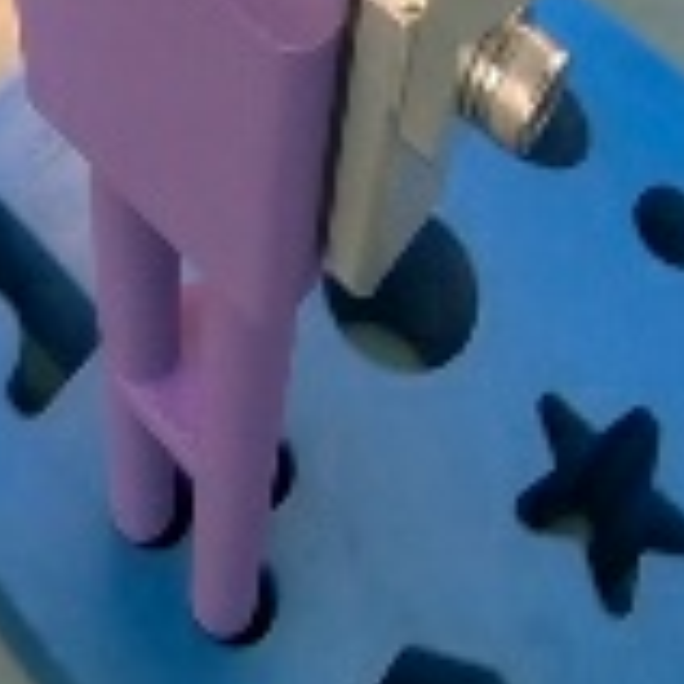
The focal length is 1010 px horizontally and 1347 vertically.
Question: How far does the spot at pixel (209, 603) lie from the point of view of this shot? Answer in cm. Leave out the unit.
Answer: 21.1

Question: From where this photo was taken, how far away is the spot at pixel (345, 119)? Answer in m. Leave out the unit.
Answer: 0.120

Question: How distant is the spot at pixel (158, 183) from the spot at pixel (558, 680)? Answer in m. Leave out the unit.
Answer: 0.146

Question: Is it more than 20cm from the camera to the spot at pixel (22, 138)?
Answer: Yes.

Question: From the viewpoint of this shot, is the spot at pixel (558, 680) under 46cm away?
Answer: Yes.

